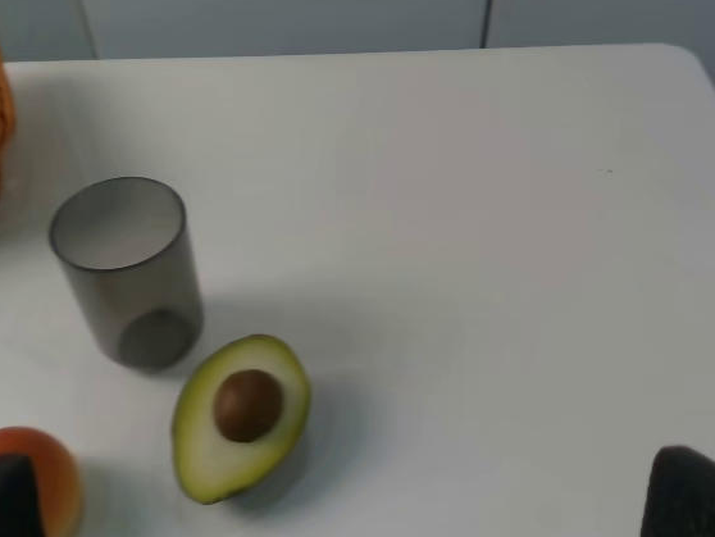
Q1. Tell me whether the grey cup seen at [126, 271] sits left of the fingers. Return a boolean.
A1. True

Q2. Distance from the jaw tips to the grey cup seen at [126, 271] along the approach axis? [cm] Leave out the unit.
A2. 25.6

